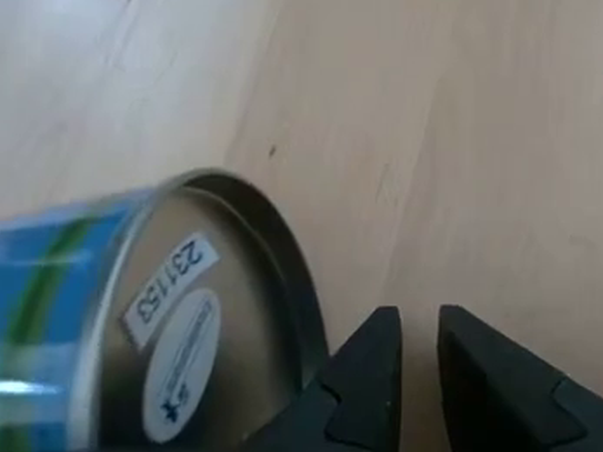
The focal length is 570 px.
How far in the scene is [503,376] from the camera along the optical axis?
2.80 inches

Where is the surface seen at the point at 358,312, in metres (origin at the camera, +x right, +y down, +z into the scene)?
(0.012, 0.017, 0.111)

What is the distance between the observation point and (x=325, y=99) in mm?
131

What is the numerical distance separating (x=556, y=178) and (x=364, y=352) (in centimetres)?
5.4

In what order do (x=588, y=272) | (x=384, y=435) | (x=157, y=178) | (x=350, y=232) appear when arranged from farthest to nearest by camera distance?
(x=157, y=178), (x=350, y=232), (x=588, y=272), (x=384, y=435)

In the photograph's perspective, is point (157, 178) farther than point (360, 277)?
Yes

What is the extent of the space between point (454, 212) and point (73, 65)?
11.8 centimetres

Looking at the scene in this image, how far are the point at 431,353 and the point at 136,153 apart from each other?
0.294 ft

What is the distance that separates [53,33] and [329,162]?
0.10 meters

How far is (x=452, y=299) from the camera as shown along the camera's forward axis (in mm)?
104

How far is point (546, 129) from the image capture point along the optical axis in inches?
4.24

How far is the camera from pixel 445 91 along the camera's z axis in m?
0.12

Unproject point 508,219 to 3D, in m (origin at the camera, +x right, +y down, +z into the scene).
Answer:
(0.040, -0.001, 0.105)

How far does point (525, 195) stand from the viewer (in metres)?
0.10

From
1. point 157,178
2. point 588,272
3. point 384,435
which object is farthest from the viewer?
point 157,178

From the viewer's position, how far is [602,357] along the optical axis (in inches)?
3.56

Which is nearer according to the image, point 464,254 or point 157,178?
point 464,254

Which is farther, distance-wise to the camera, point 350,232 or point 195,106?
point 195,106

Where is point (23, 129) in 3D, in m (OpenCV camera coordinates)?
(-0.076, -0.027, 0.167)

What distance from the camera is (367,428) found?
0.193 ft

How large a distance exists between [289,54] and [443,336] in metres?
0.08

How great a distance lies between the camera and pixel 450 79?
0.12 meters

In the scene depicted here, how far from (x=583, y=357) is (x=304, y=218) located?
6.2 centimetres
